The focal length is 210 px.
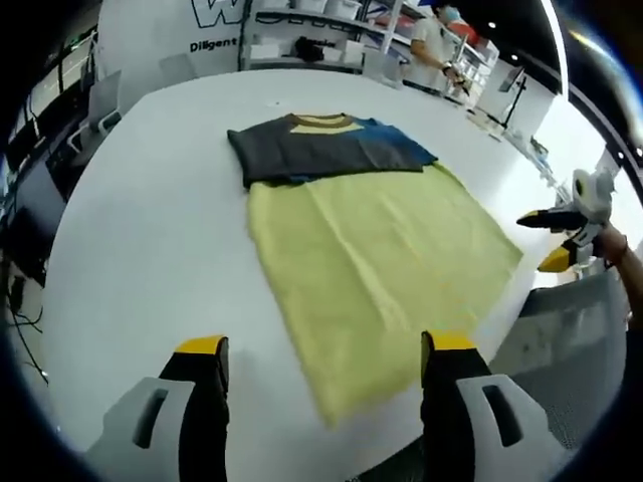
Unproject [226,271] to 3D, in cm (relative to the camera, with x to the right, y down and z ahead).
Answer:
(-8.5, 2.6, 16.6)

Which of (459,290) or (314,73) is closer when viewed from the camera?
(459,290)

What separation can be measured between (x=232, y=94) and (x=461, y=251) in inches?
24.69

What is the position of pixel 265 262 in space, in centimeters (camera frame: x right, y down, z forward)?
(-5.2, 1.9, 17.8)

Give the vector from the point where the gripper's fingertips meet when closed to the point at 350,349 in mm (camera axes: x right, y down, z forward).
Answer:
(21, 32, 22)

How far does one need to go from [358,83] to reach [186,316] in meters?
0.981

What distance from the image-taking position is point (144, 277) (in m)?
0.142

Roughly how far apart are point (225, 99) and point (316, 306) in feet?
1.763

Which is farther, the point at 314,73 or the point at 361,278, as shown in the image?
the point at 314,73

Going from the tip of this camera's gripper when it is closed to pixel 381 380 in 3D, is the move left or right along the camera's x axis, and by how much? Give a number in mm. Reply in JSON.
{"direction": "right", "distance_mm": 45}

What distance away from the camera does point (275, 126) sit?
32.4cm

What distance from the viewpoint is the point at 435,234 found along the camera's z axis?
236mm

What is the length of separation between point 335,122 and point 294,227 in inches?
10.91

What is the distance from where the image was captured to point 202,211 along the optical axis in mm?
198

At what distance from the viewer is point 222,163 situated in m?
0.250

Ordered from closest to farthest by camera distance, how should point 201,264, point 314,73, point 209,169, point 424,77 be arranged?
1. point 201,264
2. point 209,169
3. point 314,73
4. point 424,77

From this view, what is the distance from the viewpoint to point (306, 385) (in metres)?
0.126

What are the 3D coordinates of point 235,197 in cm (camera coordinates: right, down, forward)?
(-10.0, -4.8, 21.7)

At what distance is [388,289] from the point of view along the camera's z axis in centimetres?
18.2

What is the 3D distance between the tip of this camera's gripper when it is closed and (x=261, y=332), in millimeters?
52

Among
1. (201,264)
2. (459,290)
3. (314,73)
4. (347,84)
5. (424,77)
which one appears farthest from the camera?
(424,77)

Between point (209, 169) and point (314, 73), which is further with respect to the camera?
point (314, 73)

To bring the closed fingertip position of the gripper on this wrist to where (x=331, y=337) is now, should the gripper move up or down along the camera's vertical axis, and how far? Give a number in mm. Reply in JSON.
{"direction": "down", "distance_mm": 23}

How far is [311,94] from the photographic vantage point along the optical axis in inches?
19.39

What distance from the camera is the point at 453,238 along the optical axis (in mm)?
239

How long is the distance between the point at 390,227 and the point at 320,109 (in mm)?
350

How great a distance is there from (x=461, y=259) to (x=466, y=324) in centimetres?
8.3
